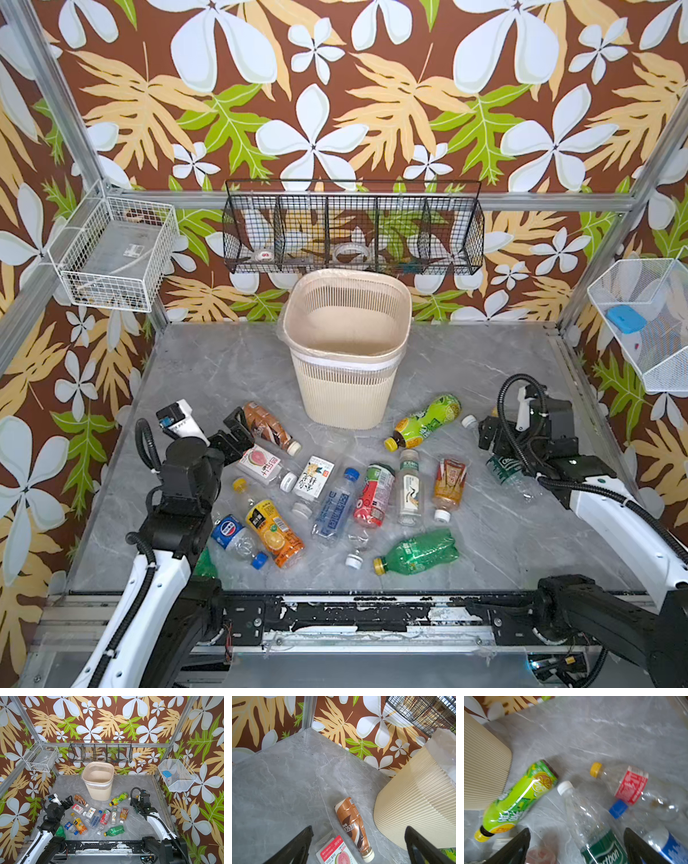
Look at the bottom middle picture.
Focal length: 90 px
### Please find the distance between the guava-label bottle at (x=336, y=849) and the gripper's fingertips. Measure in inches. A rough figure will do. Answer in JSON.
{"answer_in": 6}

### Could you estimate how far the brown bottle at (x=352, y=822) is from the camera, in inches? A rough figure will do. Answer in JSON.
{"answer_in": 10}

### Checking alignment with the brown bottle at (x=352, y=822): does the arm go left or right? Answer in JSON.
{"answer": "left"}

